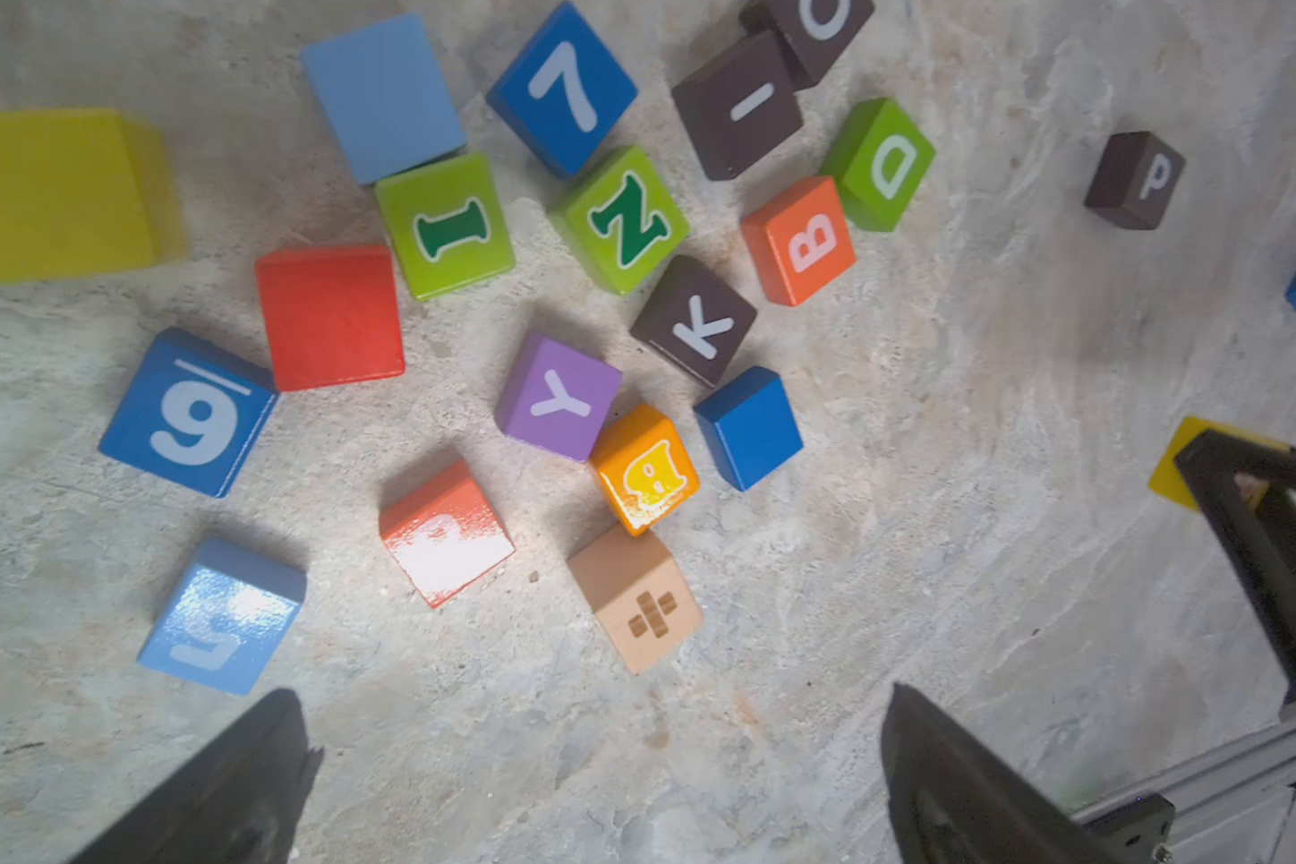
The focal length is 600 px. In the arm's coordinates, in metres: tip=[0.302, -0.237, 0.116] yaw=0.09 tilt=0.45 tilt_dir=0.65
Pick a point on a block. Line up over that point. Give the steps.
Block: pixel (59, 180)
Going straight down, the gripper lands at: (483, 483)
Error right in the picture ~ -0.080 m
Error up in the picture ~ 0.079 m
Picture right, in the arm's axes = (cos(yaw), sin(yaw)) = (cos(0.09), sin(0.09)) = (0.996, 0.090)
Picture up, in the arm's axes = (-sin(yaw), cos(yaw)) = (-0.090, 0.996)
Move = error right * picture right + error up * picture up = -0.080 * (0.996, 0.090) + 0.079 * (-0.090, 0.996) = (-0.087, 0.071) m
New position = tip + move = (0.302, -0.237) + (-0.087, 0.071) = (0.215, -0.166) m
Length of the move = sqrt((-0.087)**2 + 0.071**2) = 0.112 m
Lined up before moving (within 0.02 m)? 0.112 >= 0.02, so no
